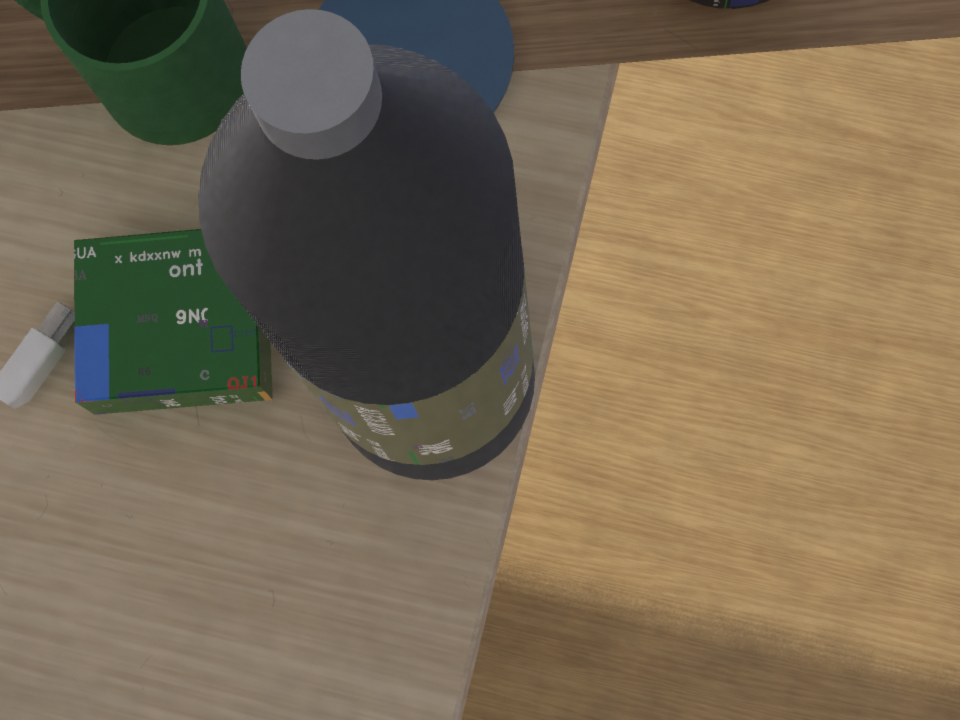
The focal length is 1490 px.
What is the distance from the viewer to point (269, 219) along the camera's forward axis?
14.67 inches

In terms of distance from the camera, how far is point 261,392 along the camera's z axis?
24.46 inches

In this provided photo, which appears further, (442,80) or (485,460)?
(485,460)

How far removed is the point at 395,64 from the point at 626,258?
1.165 m

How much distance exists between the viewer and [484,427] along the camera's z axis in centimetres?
55.8

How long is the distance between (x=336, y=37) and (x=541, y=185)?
323 millimetres

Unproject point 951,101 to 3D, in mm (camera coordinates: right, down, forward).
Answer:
(492, -270, 1553)

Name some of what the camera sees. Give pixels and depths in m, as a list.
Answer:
- plug [36, 357]: 0.633 m
- box [161, 327]: 0.619 m

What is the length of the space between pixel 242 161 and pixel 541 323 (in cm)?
28.1

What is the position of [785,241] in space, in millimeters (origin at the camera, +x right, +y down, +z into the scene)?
(314, -122, 1528)

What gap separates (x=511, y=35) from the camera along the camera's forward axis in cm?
66.5

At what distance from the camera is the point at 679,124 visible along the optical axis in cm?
156.5

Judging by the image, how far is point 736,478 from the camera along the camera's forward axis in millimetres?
1474

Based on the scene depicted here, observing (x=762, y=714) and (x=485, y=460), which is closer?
(x=485, y=460)

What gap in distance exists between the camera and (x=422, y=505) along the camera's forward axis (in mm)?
623

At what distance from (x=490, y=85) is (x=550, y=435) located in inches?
33.88

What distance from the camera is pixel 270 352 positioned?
25.22 inches

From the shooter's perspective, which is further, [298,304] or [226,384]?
[226,384]
